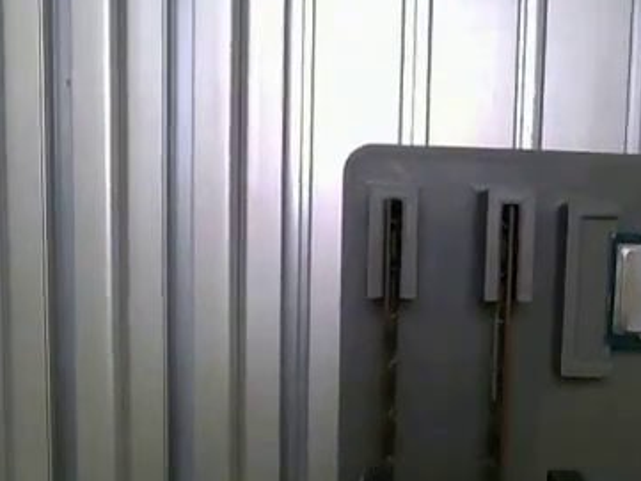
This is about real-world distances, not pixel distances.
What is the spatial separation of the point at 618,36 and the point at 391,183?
0.094m

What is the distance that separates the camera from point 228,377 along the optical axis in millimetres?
246

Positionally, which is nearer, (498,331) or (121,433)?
(498,331)

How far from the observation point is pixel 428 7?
24.0 centimetres

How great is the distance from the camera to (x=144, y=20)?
24.8cm

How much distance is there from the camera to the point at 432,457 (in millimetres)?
230

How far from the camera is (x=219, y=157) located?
246 millimetres

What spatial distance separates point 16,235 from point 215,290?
6.9cm

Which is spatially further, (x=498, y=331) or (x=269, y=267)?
(x=269, y=267)

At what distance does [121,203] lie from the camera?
24.9 centimetres

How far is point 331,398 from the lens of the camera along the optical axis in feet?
0.791

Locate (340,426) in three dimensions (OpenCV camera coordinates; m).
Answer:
(0.007, 0.063, 0.235)

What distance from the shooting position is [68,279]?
25.1cm

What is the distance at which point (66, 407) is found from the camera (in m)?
0.252

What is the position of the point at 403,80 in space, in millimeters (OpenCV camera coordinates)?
(29, -53, 240)

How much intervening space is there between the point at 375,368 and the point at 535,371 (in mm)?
54

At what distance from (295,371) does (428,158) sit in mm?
86

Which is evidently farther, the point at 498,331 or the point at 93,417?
the point at 93,417

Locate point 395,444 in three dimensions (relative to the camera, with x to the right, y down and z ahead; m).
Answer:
(0.025, 0.069, 0.231)

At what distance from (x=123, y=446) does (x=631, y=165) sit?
19.9 cm

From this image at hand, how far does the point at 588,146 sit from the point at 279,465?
0.154 meters
